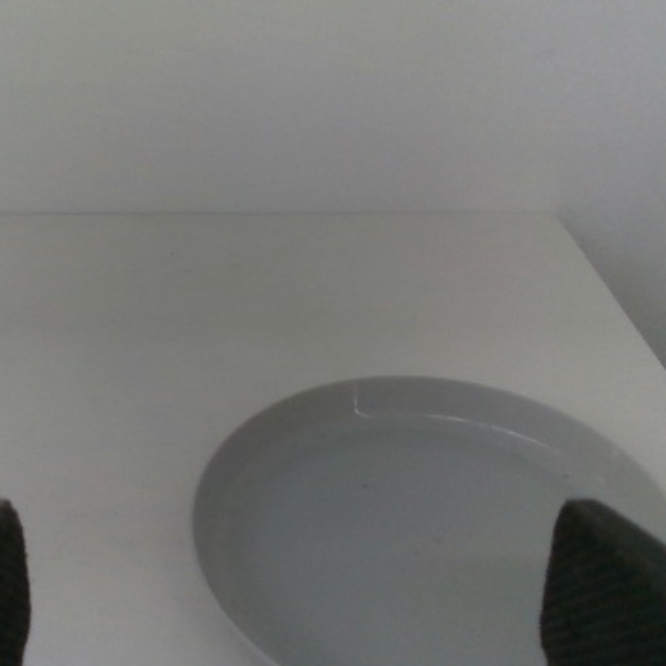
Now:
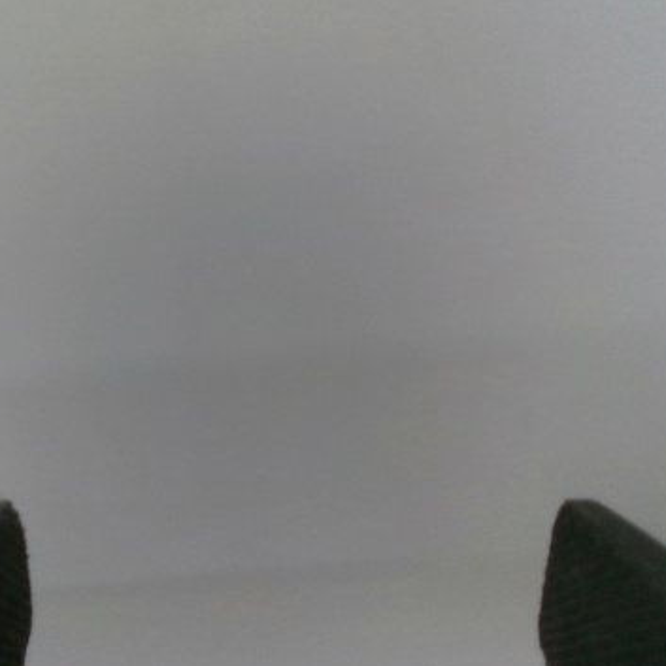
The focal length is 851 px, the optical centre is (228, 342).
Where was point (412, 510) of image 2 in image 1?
[406, 141]
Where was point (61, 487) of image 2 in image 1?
[26, 90]
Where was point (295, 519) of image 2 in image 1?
[280, 144]
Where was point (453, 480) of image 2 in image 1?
[456, 110]
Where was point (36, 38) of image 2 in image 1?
out of view
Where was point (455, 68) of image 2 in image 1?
out of view
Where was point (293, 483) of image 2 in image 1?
[282, 104]
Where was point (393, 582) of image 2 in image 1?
[376, 216]
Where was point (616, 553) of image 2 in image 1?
on the gripper
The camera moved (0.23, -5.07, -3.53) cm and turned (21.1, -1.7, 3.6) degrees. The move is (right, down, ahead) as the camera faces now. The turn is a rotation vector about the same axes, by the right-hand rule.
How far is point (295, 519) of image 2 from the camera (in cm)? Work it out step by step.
In image 1: (280, 144)
Lens distortion: small
Corrected for the turn = (280, 144) rotated by (-21.1, 1.7, -3.6) degrees = (302, 458)
Shift in y = 458 - 519 = -61 px
Pixels from centre = 458 - 342 = 116 px
Depth = (focal length * move down - pixels from centre * move ahead) / shift = (851 * (-5.07) - 116 * (-3.53)) / (-61) = (-4314.57 - (-409.48)) / (-61) = -3905.09 / (-61) = 64.0 cm
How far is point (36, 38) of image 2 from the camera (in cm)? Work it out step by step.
In image 1: out of view, so can't triangulate
Estimated depth ~ 58.4 cm
